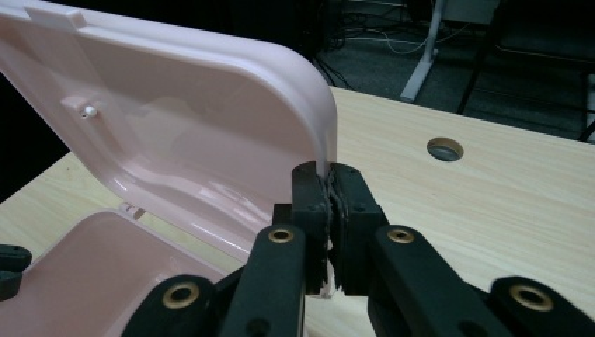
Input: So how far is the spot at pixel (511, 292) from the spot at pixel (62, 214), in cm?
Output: The spot at pixel (511, 292) and the spot at pixel (62, 214) sit about 52 centimeters from each other.
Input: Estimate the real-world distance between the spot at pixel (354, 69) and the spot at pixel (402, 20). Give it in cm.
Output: The Euclidean distance from the spot at pixel (354, 69) to the spot at pixel (402, 20) measures 62 centimeters.
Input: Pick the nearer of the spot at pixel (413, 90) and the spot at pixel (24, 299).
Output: Of the spot at pixel (413, 90) and the spot at pixel (24, 299), the camera is closer to the spot at pixel (24, 299).
